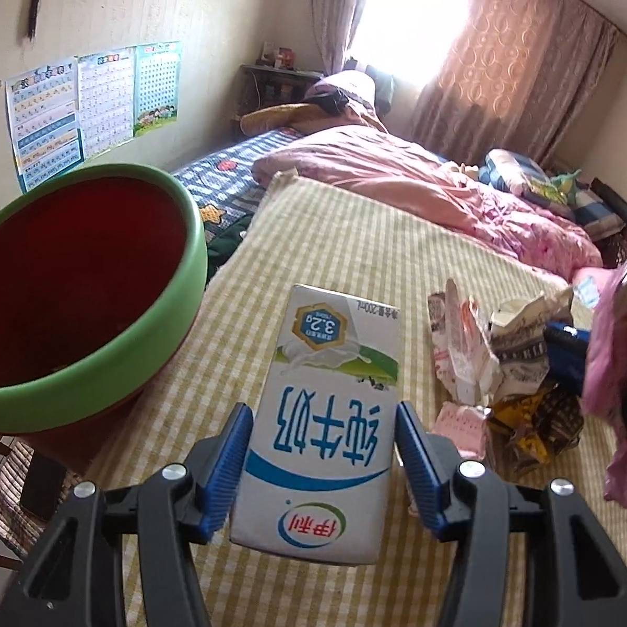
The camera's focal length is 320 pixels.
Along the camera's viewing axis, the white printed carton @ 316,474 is 10 cm out.
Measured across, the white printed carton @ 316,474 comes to 5 cm.
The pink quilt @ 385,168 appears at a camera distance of 93 cm.
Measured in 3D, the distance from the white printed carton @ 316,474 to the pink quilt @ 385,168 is 103 cm.
